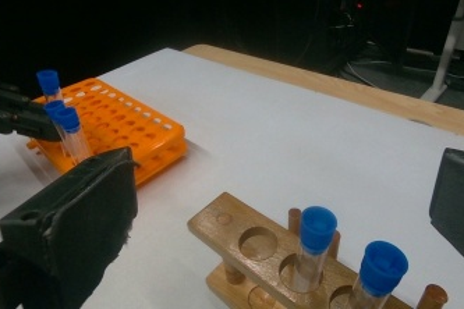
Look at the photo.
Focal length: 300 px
**Measured from the camera's view, what's the offset of the end test tube at [318, 219] from the orange rack at [121, 124] in left/right, up/down and forward/back?
[A] right by 7.4 inches, then up by 2.2 inches, then back by 8.8 inches [B] left by 7.4 inches, then up by 2.2 inches, then back by 8.8 inches [C] left by 7.4 inches, then down by 2.2 inches, then back by 8.8 inches [D] right by 7.4 inches, then down by 2.2 inches, then back by 8.8 inches**
D

**How does the end test tube at [318, 219] compare with the blue-capped tube at [74, 141] in distance from the camera? Select farther or closer.
[A] closer [B] farther**
A

**To get the blue-capped tube at [74, 141] onto the end test tube at [318, 219], is the required image direction down or up?
[A] up [B] down**
B

**Which horizontal direction in the frame leads the blue-capped tube at [74, 141] to the end test tube at [318, 219]?
[A] right [B] left**
A

**Is the 1 inch finger gap too small to fit the end test tube at [318, 219]?
[A] No [B] Yes**
A

